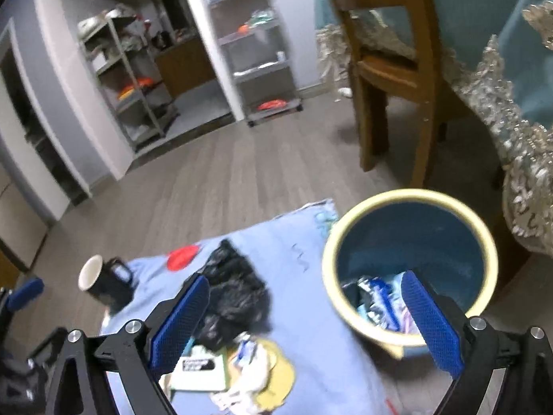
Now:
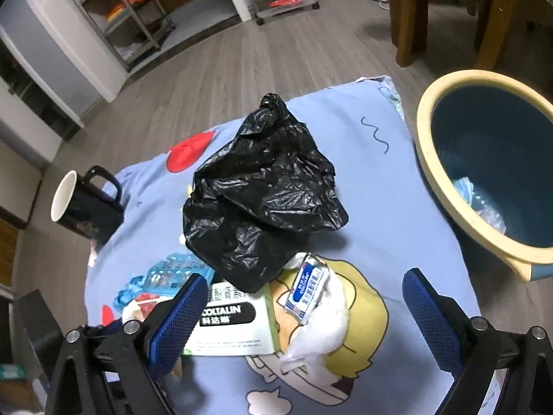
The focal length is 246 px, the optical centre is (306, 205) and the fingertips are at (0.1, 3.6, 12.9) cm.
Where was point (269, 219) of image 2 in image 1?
[222, 313]
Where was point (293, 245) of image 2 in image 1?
[239, 327]
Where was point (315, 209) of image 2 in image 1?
[248, 310]
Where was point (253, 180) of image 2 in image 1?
[216, 289]
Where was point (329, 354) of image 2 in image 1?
[258, 394]
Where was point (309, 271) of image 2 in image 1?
[245, 343]
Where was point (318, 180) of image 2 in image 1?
[251, 292]
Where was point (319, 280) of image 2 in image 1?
[251, 349]
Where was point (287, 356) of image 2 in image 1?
[231, 392]
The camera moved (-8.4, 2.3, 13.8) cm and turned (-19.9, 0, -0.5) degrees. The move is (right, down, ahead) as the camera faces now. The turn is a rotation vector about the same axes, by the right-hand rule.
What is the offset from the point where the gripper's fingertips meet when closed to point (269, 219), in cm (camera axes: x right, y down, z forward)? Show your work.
Match in image 1: (222, 313)
Lens distortion: too large to triangulate
Estimated depth: about 17.7 cm
Right of the camera = (x - centre x) * depth / focal length = (269 - 306) * 17.7 / 246 = -2.7 cm
Down from the camera = (y - centre y) * depth / focal length = (219 - 205) * 17.7 / 246 = 1.0 cm
Offset = (right, down, depth) - fingertips = (-2.7, 1.0, 17.7) - (0.1, 3.6, 12.9) = (-2.8, -2.6, 4.8) cm
Is that point where the fingertips would close? no
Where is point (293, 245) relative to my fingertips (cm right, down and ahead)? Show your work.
Match in image 1: (239, 327)
Lens distortion: too large to triangulate
Estimated depth: about 20.3 cm
Right of the camera = (x - centre x) * depth / focal length = (293 - 306) * 20.3 / 246 = -1.1 cm
Down from the camera = (y - centre y) * depth / focal length = (245 - 205) * 20.3 / 246 = 3.3 cm
Offset = (right, down, depth) - fingertips = (-1.1, 3.3, 20.3) - (0.1, 3.6, 12.9) = (-1.2, -0.3, 7.4) cm
Is that point where the fingertips would close? no
